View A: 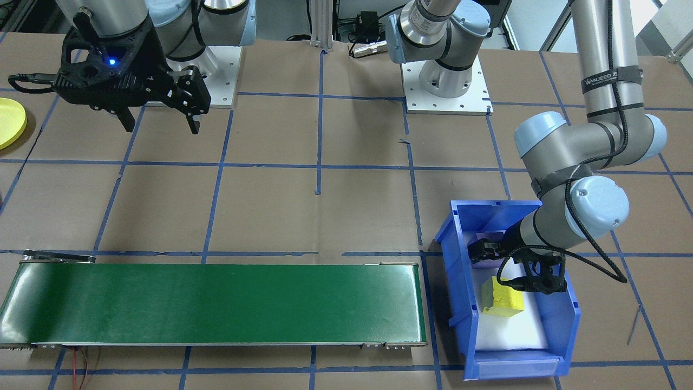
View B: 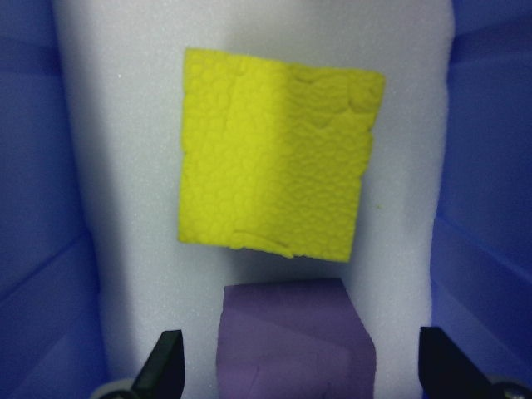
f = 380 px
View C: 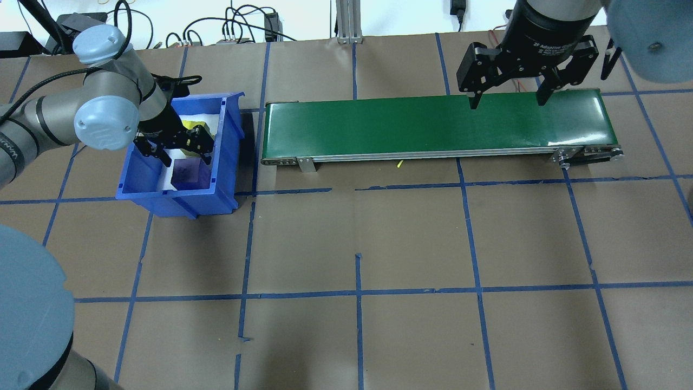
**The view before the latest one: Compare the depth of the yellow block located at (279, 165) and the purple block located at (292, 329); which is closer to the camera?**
the yellow block

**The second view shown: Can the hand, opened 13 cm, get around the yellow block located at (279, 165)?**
yep

